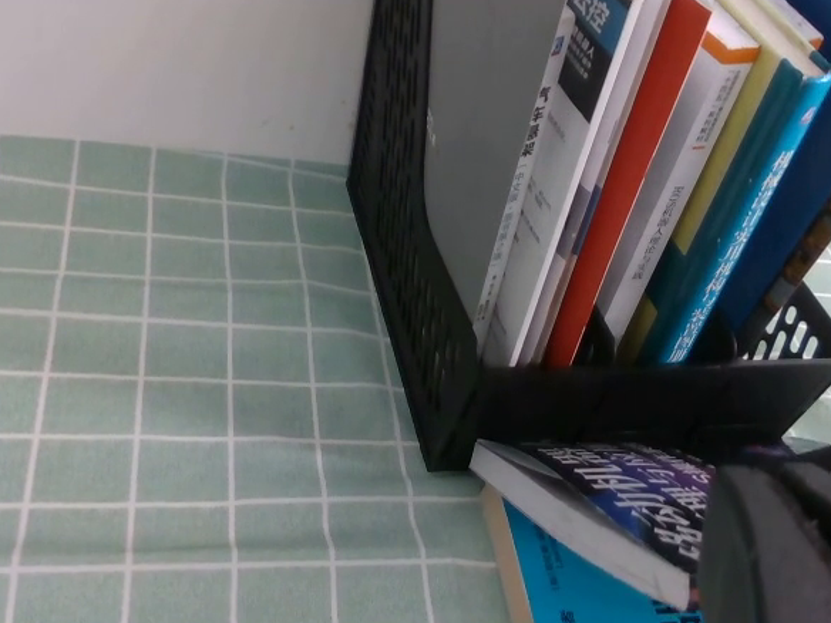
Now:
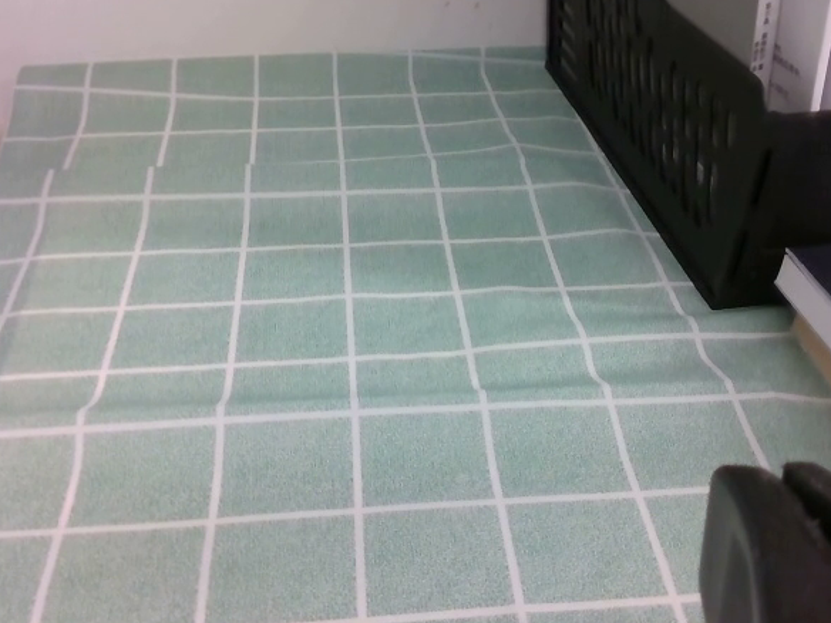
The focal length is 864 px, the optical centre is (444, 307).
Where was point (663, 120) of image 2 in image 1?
[418, 309]
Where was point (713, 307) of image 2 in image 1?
[429, 470]
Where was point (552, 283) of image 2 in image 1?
[310, 435]
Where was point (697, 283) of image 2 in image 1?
[422, 445]
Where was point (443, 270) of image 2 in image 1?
[222, 413]
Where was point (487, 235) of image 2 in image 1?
[265, 378]
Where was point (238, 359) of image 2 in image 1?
[32, 499]
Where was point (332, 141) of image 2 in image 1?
[141, 250]
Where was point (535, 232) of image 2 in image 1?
[306, 378]
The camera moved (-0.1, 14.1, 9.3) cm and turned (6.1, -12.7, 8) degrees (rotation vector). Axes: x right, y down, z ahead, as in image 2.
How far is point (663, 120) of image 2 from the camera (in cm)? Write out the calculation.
Same point in image 1: (418, 309)
Lens distortion: small
Without the rotation = (418, 309) rotated by (-6.1, 12.7, -8) degrees = (619, 392)
Parallax in y = 392 - 120 = 272 px
Pixels from centre = 392 - 307 = 85 px
Depth = (focal length · move down - pixels from centre · move ahead) / parallax = (864 · 14.1 - 85 · 9.3) / 272 = (12182.4 - 790.5) / 272 = 11391.9 / 272 = 41.9 cm
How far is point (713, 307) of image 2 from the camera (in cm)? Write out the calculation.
Same point in image 1: (429, 470)
Lens distortion: small
Without the rotation = (429, 470) rotated by (-6.1, 12.7, -8) degrees = (656, 560)
Parallax in y = 560 - 307 = 253 px
Pixels from centre = 560 - 307 = 253 px
Depth = (focal length · move down - pixels from centre · move ahead) / parallax = (864 · 14.1 - 253 · 9.3) / 253 = (12182.4 - 2352.9) / 253 = 9829.5 / 253 = 38.9 cm
